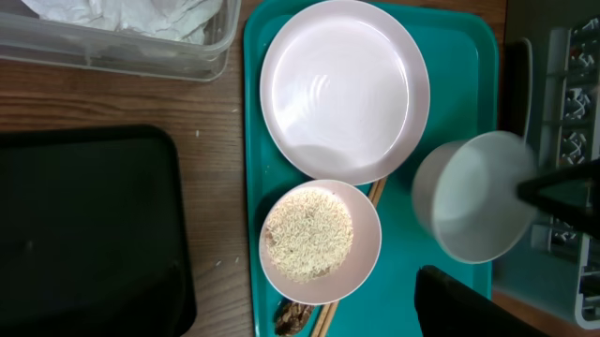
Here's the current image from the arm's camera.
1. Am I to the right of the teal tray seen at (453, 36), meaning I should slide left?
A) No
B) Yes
A) No
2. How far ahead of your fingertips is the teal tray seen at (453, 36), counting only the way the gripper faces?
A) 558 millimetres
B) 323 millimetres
B) 323 millimetres
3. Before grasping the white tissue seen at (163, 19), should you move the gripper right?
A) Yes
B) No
B) No
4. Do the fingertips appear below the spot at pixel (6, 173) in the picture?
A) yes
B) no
A) yes
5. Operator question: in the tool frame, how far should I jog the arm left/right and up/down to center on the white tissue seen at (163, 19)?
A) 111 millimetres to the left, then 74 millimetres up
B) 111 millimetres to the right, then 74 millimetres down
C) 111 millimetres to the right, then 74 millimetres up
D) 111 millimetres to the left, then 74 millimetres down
A) 111 millimetres to the left, then 74 millimetres up
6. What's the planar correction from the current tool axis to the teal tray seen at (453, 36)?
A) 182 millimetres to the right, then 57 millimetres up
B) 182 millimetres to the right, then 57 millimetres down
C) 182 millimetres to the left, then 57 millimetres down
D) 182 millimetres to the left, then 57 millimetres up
A) 182 millimetres to the right, then 57 millimetres up
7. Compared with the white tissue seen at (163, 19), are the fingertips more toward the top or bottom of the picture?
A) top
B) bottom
B) bottom
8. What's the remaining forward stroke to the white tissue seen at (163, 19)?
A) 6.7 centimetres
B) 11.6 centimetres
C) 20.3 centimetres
C) 20.3 centimetres
